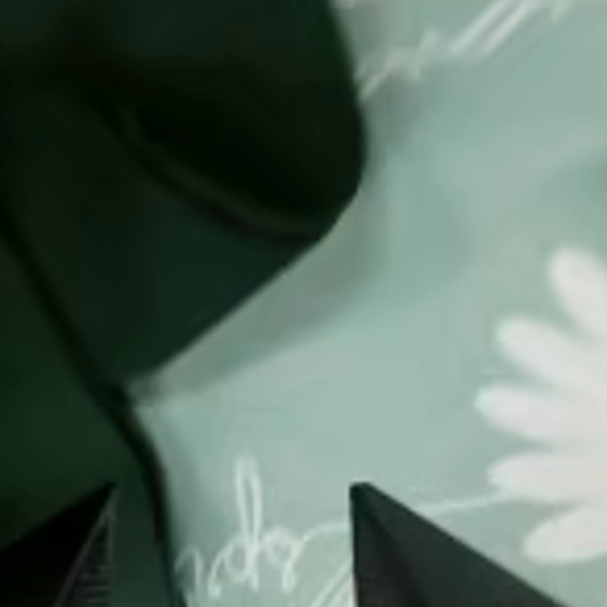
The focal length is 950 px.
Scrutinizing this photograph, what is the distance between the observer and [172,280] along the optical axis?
0.905ft

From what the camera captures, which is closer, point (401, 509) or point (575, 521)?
point (401, 509)

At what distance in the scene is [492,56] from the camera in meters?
0.229

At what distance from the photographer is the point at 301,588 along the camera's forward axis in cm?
30.1

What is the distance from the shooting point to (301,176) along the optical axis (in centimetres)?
25.0

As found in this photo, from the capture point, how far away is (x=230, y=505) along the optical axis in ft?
0.986

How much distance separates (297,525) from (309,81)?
0.439 feet

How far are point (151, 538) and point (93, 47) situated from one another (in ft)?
0.514

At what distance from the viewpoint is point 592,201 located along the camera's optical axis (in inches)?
9.00

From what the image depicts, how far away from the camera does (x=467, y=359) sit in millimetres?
252

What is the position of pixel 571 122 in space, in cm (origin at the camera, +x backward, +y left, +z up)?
(-22.5, -6.1, 4.1)

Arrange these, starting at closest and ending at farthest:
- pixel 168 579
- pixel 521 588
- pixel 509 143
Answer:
1. pixel 521 588
2. pixel 509 143
3. pixel 168 579

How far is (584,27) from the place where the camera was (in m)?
0.219

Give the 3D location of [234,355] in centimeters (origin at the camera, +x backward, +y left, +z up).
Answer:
(-28.2, 2.0, -1.5)

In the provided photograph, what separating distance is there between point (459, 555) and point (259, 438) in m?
0.134

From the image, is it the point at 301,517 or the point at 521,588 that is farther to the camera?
the point at 301,517

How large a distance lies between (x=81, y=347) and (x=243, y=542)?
81mm

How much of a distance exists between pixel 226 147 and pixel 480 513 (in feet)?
0.398

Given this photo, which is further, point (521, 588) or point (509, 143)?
point (509, 143)

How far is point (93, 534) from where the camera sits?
0.165 metres

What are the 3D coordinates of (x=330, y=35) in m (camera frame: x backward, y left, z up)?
(-0.239, -0.007, 0.066)

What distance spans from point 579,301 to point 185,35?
4.75 inches

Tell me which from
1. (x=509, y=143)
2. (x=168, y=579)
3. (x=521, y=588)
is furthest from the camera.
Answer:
(x=168, y=579)
